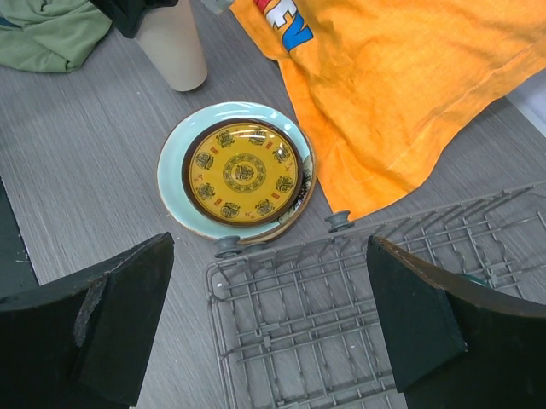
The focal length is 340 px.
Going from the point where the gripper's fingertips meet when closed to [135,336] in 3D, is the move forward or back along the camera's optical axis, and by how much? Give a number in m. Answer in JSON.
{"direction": "back", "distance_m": 0.038}

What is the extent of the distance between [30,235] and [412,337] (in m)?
0.482

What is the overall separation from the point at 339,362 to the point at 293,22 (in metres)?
0.465

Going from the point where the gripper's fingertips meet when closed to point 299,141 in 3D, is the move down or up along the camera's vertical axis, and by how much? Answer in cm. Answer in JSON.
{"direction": "up", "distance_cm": 10.0}

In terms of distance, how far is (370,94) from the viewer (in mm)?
410

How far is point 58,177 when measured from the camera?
0.453 metres

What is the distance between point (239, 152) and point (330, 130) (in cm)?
13.7

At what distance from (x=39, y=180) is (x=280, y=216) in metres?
0.334

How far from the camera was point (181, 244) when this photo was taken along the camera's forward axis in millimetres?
425

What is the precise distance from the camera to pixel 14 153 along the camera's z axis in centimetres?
46.4

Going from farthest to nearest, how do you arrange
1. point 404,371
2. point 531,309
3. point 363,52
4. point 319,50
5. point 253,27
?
point 253,27, point 319,50, point 363,52, point 404,371, point 531,309

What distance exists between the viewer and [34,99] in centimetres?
49.5

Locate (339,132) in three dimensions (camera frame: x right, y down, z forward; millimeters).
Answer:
(90, -98, 455)

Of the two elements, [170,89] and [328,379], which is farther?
[170,89]

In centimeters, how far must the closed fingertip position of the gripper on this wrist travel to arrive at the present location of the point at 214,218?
25.7

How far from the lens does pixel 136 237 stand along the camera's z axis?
42.7 centimetres

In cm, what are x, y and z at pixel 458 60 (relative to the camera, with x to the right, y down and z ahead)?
(20.9, -16.2, 37.4)

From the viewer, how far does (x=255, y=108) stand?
45.5cm

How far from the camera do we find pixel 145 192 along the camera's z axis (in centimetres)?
44.8

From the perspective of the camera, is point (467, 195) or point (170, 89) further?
point (170, 89)

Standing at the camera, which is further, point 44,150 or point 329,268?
point 44,150

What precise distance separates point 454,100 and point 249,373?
15.77 inches

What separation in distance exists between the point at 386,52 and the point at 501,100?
0.253 meters

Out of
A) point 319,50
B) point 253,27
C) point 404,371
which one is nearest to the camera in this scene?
point 404,371

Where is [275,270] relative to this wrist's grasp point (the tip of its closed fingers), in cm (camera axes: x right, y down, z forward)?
(0.5, 6.4, 26.4)

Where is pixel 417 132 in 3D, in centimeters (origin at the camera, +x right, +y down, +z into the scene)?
(17.6, -8.8, 40.8)

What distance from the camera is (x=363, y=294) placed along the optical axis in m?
0.407
